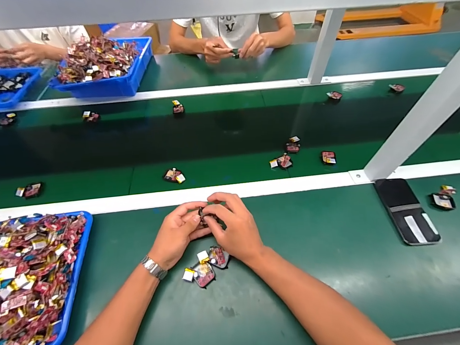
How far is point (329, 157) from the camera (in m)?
0.588
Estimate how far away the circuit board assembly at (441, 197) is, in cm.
51.3
